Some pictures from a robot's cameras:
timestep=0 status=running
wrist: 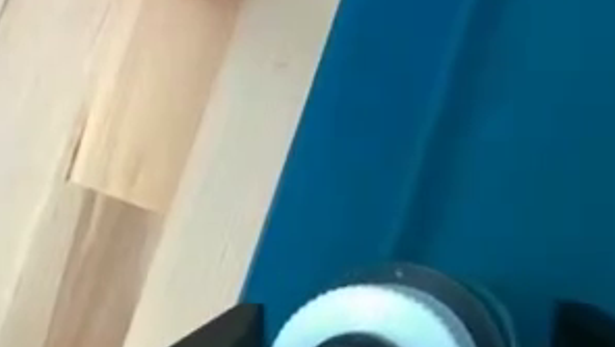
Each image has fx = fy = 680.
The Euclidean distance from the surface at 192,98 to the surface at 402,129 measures 8 cm.
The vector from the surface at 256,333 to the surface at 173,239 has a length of 11 cm.
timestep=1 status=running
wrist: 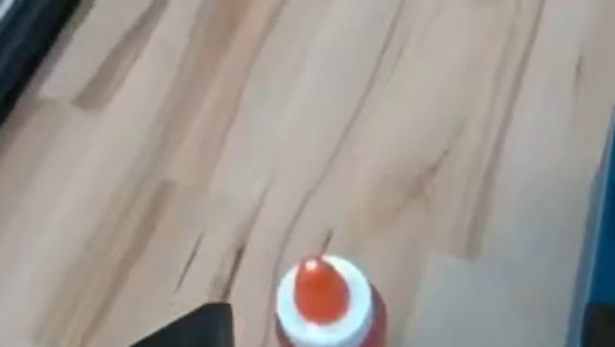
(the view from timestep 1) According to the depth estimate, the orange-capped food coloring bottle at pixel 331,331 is 18 cm from the camera.
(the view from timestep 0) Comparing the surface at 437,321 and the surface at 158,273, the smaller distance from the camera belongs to the surface at 437,321.
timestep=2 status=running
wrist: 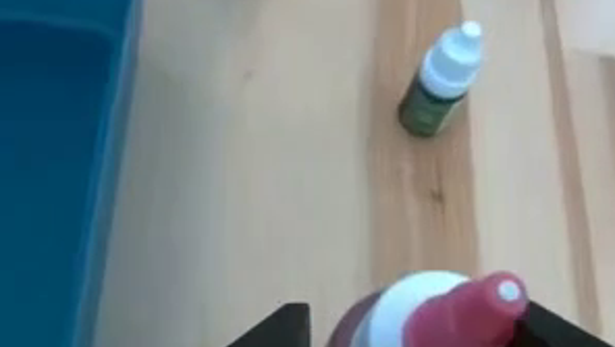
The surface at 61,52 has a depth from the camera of 24 cm.
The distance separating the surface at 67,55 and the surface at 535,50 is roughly 18 cm.
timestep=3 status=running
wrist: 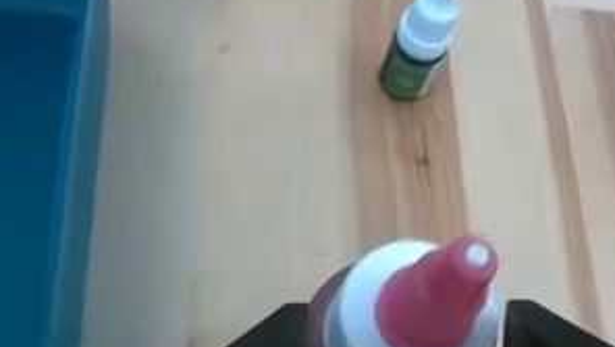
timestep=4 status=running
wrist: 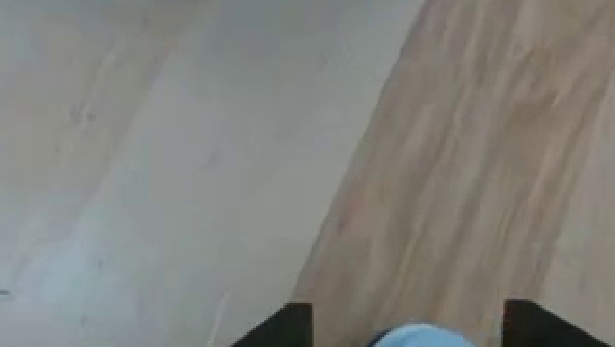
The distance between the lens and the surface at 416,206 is 14 cm.
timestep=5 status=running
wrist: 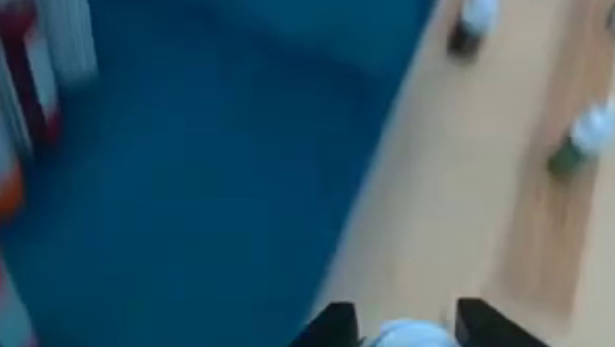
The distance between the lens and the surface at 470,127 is 36 cm.
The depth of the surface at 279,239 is 30 cm.
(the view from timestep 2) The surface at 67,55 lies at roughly 24 cm from the camera.
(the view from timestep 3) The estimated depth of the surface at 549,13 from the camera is 28 cm.
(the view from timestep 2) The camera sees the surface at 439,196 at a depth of 24 cm.
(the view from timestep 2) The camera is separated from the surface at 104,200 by 17 cm.
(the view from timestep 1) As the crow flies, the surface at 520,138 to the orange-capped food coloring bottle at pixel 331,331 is 17 cm.
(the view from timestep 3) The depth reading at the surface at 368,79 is 25 cm.
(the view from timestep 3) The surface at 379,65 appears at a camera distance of 26 cm.
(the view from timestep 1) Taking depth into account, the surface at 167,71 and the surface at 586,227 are 22 cm apart.
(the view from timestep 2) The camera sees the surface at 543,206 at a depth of 24 cm.
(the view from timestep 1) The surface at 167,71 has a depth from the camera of 37 cm.
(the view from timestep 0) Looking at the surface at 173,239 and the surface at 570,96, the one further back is the surface at 173,239.
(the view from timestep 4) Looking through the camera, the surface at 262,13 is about 15 cm away.
